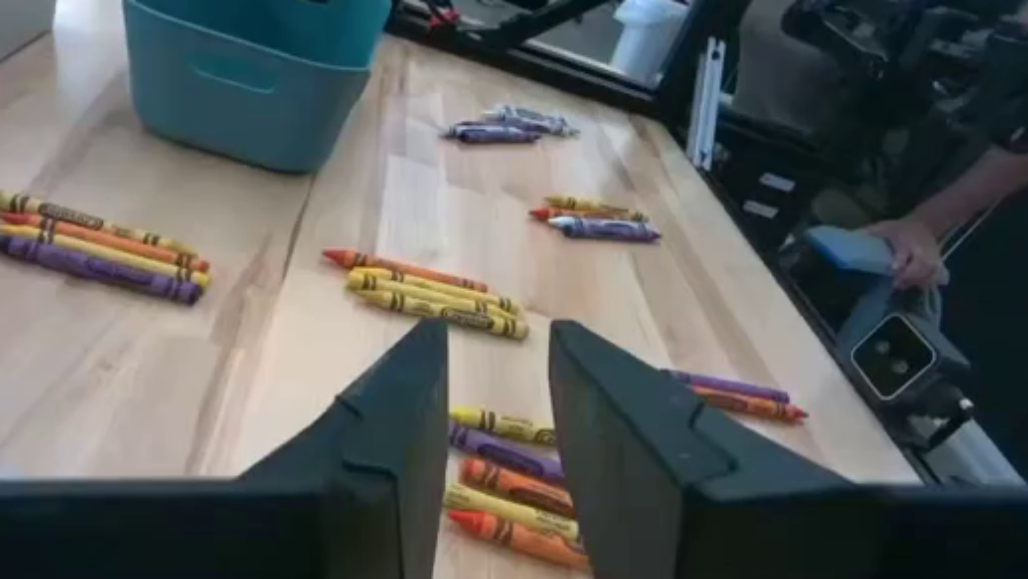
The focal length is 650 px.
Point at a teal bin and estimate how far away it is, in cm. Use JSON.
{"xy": [267, 90], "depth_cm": 35.4}
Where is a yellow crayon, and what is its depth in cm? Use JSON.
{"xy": [28, 231], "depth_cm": 28.1}
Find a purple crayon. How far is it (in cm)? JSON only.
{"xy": [72, 261], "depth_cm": 27.6}
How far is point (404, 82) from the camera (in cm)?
59.0
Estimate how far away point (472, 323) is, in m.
0.33
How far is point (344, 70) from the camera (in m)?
0.35
